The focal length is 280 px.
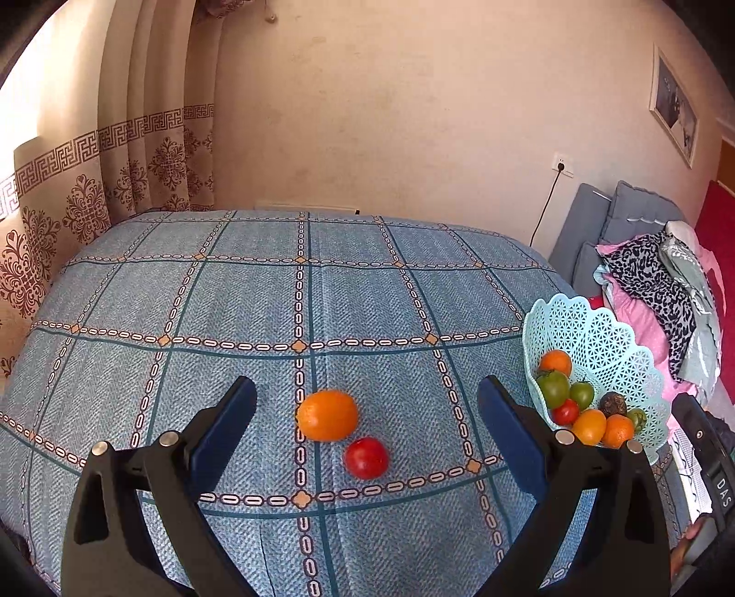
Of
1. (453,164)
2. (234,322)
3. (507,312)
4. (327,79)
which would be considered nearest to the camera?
(234,322)

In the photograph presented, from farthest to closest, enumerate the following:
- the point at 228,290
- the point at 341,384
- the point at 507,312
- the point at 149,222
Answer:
1. the point at 149,222
2. the point at 507,312
3. the point at 228,290
4. the point at 341,384

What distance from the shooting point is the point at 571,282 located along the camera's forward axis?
1.252 meters

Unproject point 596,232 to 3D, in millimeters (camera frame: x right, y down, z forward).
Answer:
(1292, -384, 1144)

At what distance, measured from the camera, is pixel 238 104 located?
2.519ft

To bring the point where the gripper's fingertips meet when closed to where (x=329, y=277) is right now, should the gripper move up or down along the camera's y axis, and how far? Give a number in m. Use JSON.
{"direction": "up", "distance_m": 0.062}

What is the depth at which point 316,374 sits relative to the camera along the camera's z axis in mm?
227

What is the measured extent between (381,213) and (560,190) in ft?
3.185

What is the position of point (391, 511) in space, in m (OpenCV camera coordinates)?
(0.018, 0.141, 0.152)

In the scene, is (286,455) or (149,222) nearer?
(286,455)

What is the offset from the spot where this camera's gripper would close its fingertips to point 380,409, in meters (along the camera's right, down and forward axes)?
(0.014, 0.051, 0.083)

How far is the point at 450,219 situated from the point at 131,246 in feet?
3.901

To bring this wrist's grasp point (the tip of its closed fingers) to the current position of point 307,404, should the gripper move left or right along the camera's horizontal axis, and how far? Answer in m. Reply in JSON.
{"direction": "left", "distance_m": 0.037}

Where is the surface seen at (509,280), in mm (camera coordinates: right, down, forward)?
(215, -31, 377)

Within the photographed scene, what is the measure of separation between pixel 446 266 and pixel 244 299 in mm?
272

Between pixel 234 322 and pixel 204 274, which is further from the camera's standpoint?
pixel 204 274

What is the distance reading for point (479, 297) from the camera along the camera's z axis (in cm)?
33.9

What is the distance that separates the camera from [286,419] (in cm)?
19.2

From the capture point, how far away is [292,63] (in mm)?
703

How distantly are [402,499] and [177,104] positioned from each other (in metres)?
0.841

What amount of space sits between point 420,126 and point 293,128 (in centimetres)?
47.9

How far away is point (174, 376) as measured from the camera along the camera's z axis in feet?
0.615

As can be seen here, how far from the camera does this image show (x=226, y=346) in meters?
0.227

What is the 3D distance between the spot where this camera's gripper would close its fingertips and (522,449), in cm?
8.0

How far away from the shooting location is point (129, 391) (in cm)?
16.5

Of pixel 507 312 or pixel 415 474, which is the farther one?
pixel 507 312
